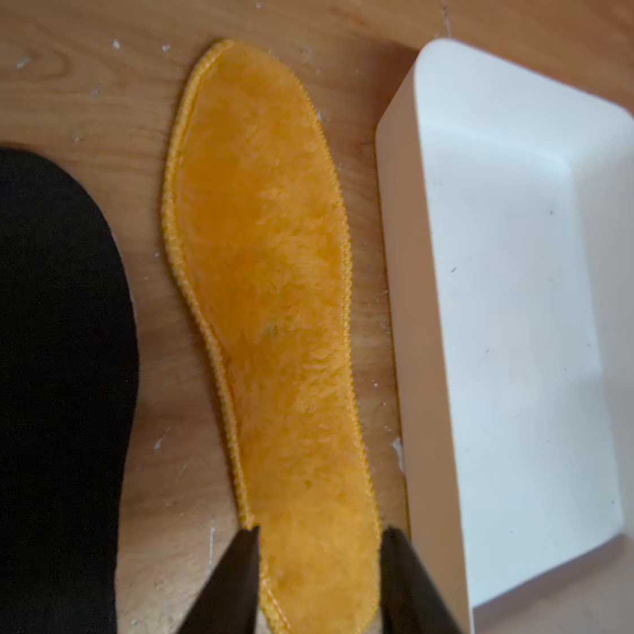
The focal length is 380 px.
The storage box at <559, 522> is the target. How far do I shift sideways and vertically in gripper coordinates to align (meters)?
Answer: 0.144 meters right and 0.106 meters down
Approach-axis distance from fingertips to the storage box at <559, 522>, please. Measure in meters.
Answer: 0.089 meters
